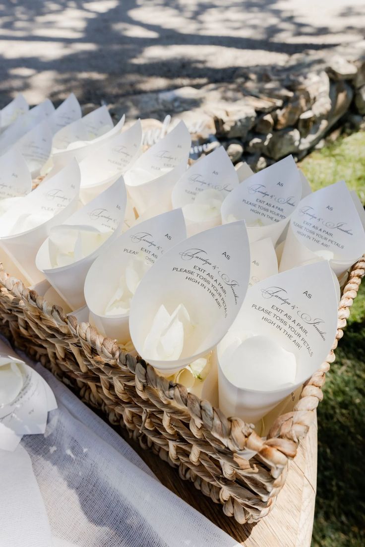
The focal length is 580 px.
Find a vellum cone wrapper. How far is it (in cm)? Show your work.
Location: (276, 340)
Opposite edges: (228, 415), (326, 262)
Span in pixels = √((326 - 228)² + (415 - 262)²) = 182 px
True span ≈ 13.5 cm
Distance = focal length × true span / span in pixels = 580 × 13.5 / 182 = 43.0 cm
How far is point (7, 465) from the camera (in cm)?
51.7
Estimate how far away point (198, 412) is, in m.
0.400
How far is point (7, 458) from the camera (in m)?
0.524
